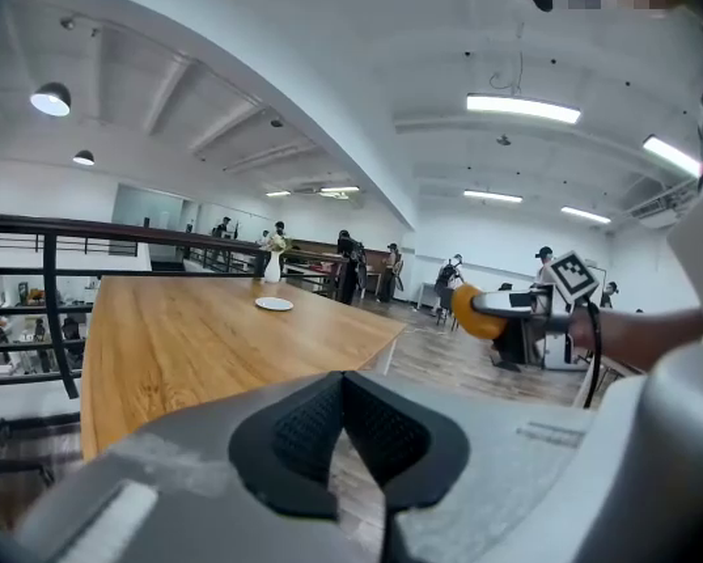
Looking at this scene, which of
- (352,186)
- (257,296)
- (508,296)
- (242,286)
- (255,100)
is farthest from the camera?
(352,186)

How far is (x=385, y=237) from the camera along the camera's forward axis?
552.6 centimetres

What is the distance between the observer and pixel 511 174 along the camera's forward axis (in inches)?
131.66

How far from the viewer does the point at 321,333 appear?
62.0cm

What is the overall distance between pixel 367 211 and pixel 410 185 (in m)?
1.670

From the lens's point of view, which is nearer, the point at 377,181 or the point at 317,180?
the point at 377,181

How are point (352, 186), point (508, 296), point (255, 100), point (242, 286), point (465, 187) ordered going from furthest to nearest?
1. point (352, 186)
2. point (465, 187)
3. point (255, 100)
4. point (242, 286)
5. point (508, 296)

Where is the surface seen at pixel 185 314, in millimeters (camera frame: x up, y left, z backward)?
(-107, 490, -472)

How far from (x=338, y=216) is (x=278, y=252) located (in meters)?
5.076

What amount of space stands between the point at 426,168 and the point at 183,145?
6953 millimetres

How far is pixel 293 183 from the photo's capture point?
5.753 metres

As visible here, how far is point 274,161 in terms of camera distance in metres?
4.824

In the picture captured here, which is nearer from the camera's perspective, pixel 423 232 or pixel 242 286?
pixel 242 286

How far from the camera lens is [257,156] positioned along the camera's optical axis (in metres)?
4.581

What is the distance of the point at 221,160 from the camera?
194.95 inches

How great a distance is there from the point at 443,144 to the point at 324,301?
3892mm

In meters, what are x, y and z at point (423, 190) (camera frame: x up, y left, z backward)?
(2.463, -2.002, -4.970)

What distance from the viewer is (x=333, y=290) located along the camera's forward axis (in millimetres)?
2619

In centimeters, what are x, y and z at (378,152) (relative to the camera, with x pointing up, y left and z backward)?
(191.1, -43.6, -260.0)

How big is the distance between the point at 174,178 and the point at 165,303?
6702mm

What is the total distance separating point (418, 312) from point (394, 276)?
1.169 m

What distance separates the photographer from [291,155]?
437.4 cm

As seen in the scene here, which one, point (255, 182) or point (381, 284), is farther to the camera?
point (255, 182)
